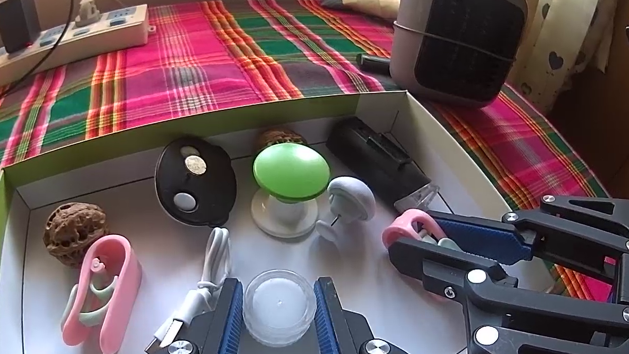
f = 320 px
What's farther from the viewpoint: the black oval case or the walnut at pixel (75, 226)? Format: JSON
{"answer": "black oval case"}
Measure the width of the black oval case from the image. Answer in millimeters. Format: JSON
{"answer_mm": 38}
